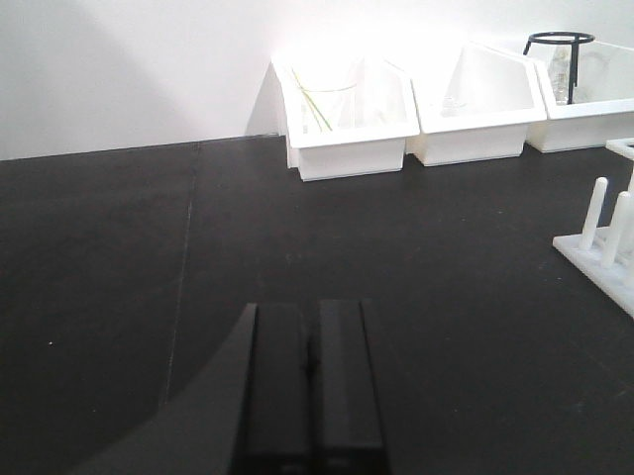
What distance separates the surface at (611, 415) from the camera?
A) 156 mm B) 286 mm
B
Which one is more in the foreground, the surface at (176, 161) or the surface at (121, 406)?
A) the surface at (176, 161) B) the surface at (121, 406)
B
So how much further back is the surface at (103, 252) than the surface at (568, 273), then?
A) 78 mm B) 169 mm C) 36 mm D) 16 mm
A
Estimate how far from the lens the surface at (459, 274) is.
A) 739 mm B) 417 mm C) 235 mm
B
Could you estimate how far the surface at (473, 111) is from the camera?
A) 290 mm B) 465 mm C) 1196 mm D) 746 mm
D
